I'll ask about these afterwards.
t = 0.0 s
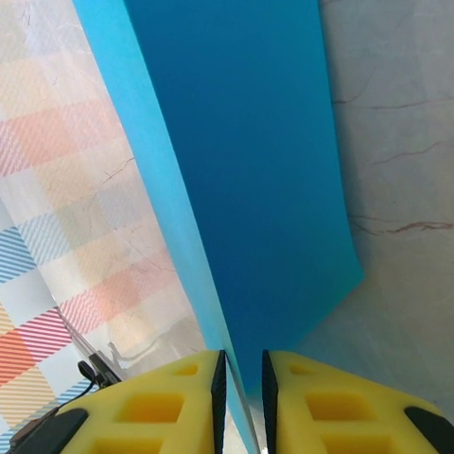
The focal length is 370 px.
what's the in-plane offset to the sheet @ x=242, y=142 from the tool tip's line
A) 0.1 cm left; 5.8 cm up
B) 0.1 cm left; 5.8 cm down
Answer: A
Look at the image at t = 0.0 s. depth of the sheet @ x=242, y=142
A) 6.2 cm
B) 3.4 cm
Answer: A
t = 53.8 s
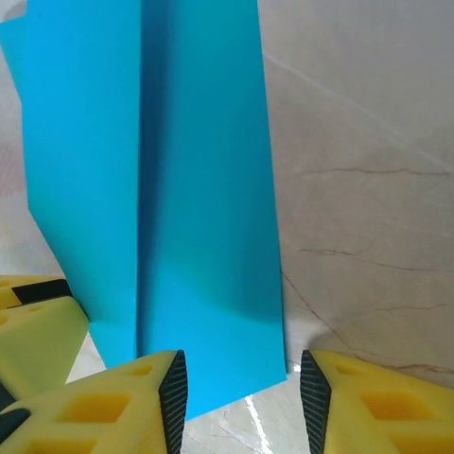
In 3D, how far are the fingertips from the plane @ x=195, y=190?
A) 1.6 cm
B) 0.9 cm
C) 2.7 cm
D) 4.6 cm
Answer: D
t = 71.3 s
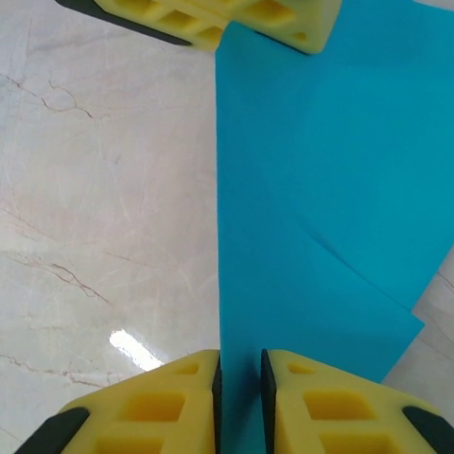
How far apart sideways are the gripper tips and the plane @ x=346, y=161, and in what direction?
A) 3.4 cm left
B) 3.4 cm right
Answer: B
